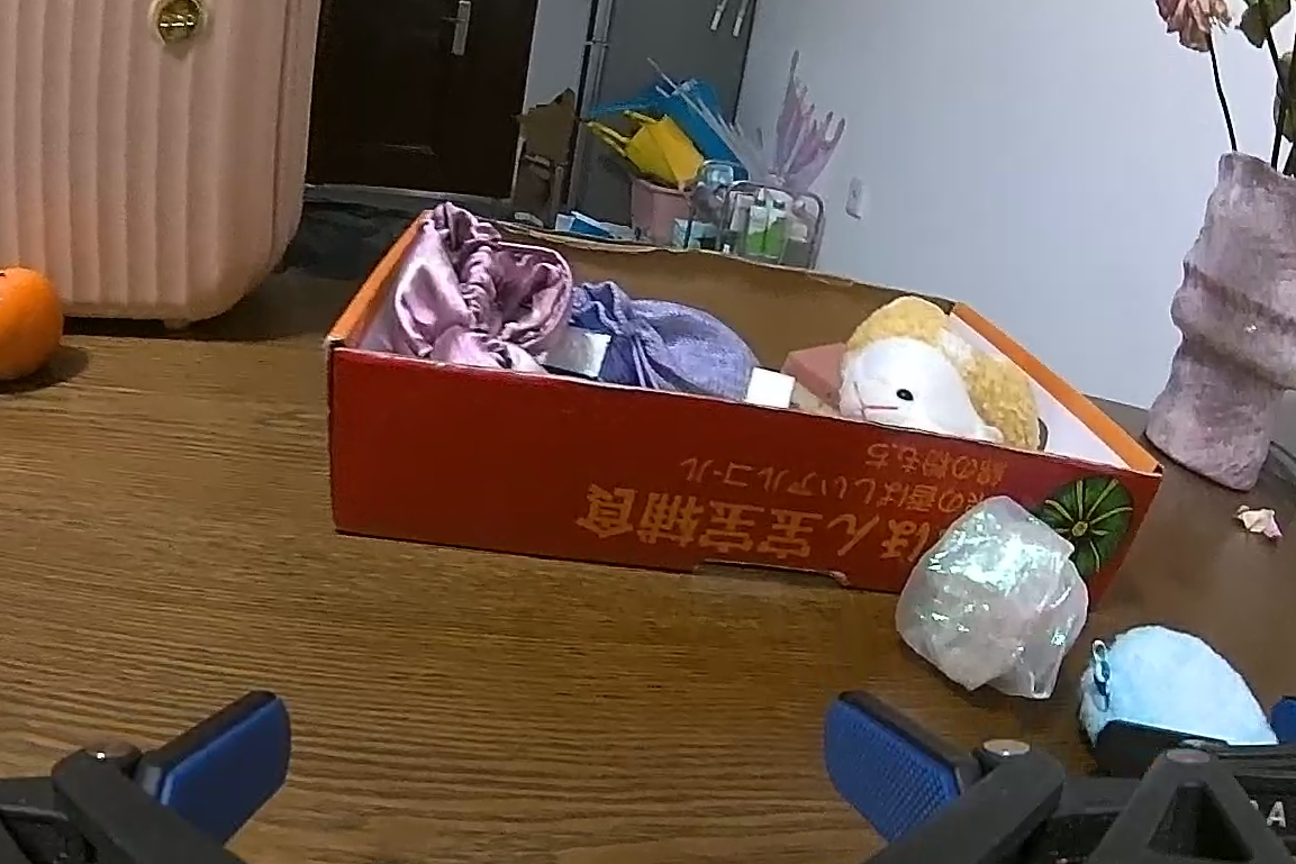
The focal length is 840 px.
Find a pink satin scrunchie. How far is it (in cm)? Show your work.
Location: (480, 298)
Endpoints: (402, 269), (559, 331)
Apparent size = sqrt((559 - 402)^2 + (331 - 269)^2) = 169 px
Physical size ≈ 6.3 cm
Depth = focal length * physical size / apparent size = 840 * 6.3 / 169 = 31.3 cm
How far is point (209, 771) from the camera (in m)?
0.105
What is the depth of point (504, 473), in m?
0.275
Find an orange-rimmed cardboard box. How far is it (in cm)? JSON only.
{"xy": [436, 455], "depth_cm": 27.2}
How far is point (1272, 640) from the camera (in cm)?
31.0
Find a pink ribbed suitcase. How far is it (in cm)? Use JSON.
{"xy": [73, 94], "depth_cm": 34.5}
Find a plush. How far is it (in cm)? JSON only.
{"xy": [1004, 405], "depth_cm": 33.2}
